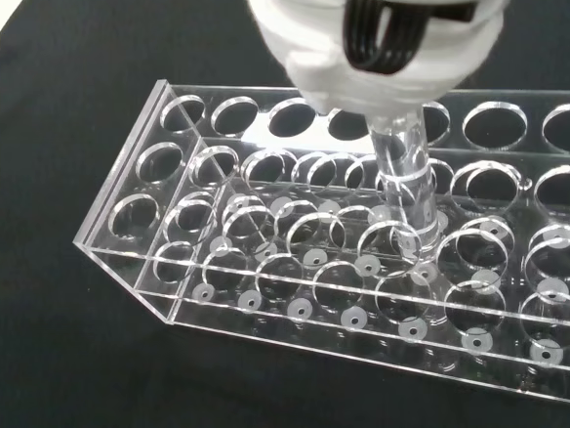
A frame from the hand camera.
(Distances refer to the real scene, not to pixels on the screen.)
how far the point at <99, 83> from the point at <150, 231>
0.192 m
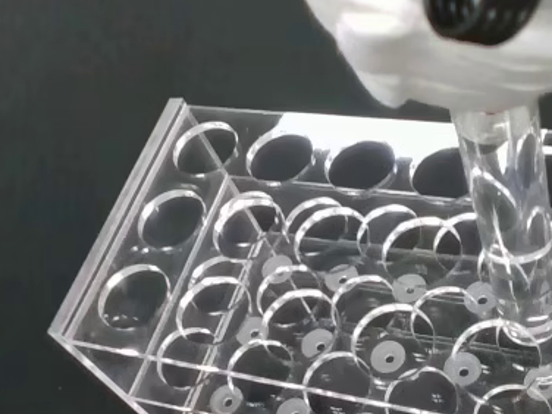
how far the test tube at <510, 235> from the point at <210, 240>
0.094 m
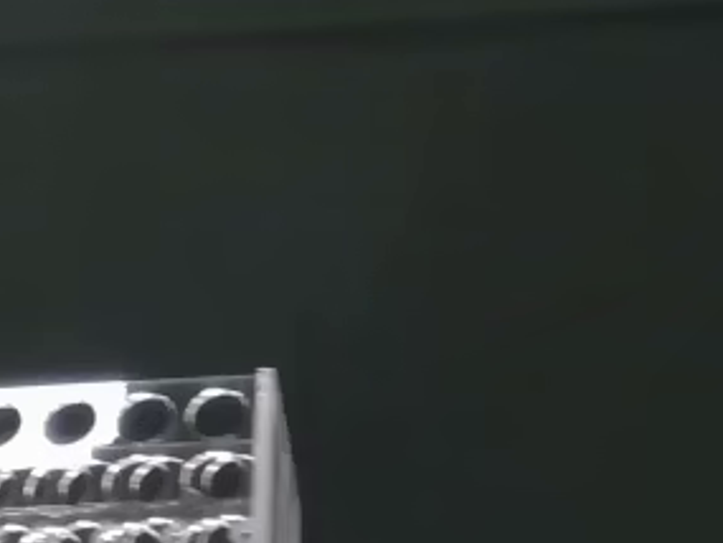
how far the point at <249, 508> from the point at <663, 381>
0.175 m
